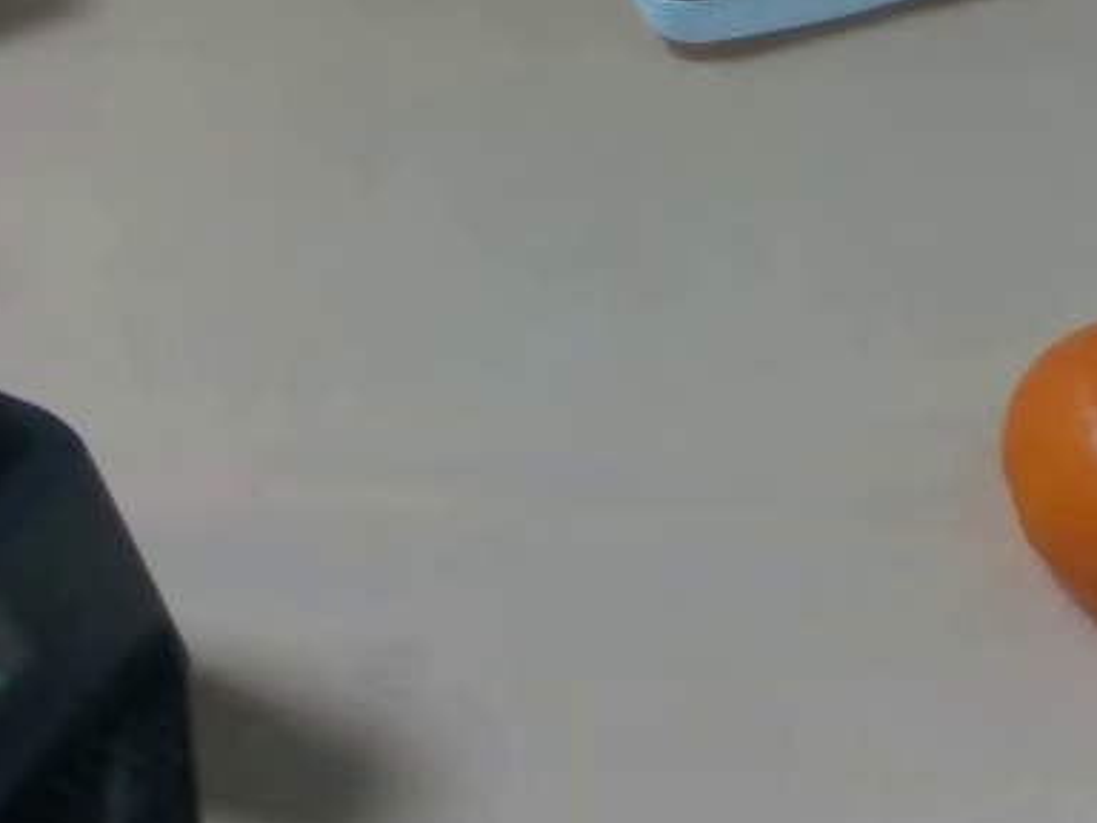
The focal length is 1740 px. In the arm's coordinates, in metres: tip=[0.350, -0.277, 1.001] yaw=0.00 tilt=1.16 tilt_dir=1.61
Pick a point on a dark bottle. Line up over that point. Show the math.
Dark bottle: at (1, 604)
Going straight down, the gripper lands: below the image
Offset right in the image ≈ -0.156 m
Offset up in the image ≈ 0.130 m
Image right, in the arm's axes = (cos(yaw), sin(yaw)) = (cos(0.00), sin(0.00)) = (1.000, 0.000)
Image up, in the arm's axes = (-sin(yaw), cos(yaw)) = (0.000, 1.000)
Move = offset right × image right + offset up × image up = -0.156 × (1.000, 0.000) + 0.130 × (0.000, 1.000) = (-0.156, 0.130) m
Goal = tip + move = (0.350, -0.277) + (-0.156, 0.130) = (0.194, -0.147) m
Distance to move = √((-0.156)² + 0.130²) = 0.203 m
Lined up already (within 0.02 m)? 0.203 ≥ 0.02, so no
